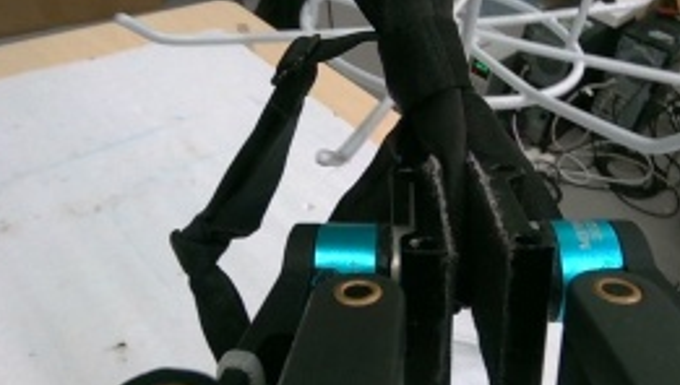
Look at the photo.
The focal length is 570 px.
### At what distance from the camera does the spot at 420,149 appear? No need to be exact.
10 cm

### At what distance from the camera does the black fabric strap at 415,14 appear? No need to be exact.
9 cm

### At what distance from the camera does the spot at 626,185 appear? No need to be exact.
150 cm

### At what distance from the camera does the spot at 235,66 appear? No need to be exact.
57 cm

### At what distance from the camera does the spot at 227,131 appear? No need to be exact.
49 cm

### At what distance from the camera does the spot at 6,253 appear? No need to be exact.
37 cm

